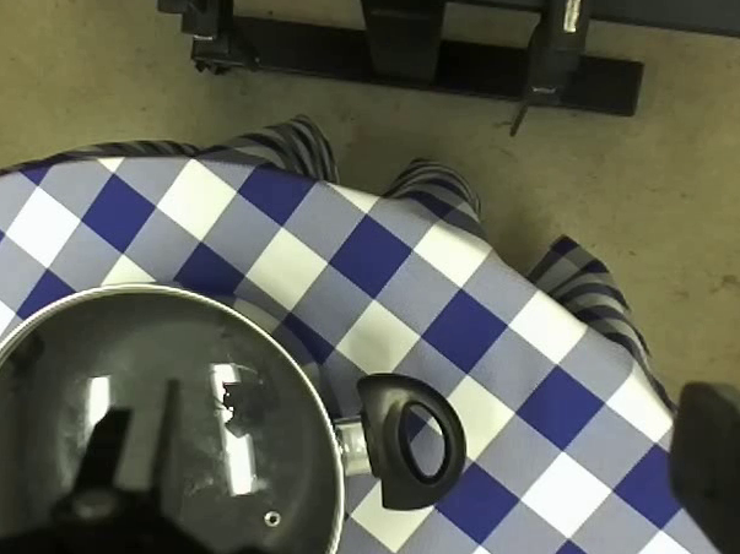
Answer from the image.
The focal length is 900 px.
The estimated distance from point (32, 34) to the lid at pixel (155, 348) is 94.3 cm.
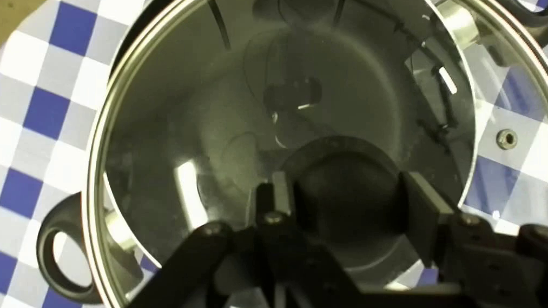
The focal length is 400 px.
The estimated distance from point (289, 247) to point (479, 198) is 29.4 cm.
